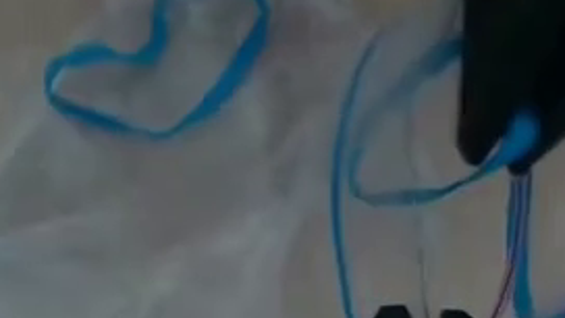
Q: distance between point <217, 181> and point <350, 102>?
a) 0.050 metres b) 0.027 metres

a)

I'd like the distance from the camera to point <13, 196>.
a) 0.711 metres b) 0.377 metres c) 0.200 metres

c)

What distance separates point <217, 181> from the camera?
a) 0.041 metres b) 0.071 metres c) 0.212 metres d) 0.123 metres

c)

